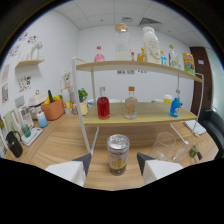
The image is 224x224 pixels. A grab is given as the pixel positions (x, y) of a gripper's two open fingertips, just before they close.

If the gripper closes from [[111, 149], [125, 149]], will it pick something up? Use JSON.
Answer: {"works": false, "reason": "too_narrow"}

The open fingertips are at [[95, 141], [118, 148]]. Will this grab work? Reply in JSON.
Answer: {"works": false, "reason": "finger_hits_object"}

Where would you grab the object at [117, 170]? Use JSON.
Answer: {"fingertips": [[103, 149], [132, 149]]}

